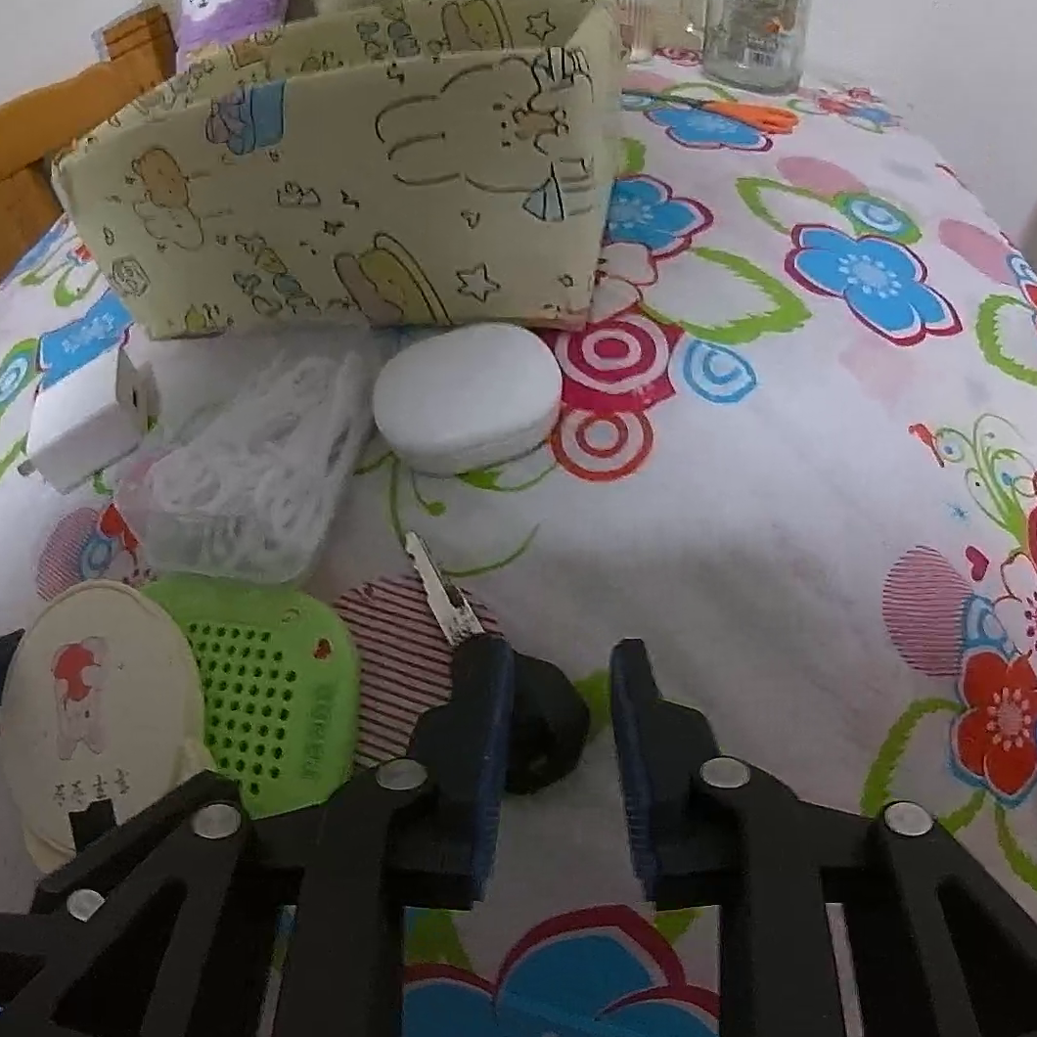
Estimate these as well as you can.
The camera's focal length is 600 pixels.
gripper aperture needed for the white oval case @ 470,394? 5.5 centimeters
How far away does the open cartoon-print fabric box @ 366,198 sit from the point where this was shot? 15.6 centimeters
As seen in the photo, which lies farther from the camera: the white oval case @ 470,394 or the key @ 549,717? the white oval case
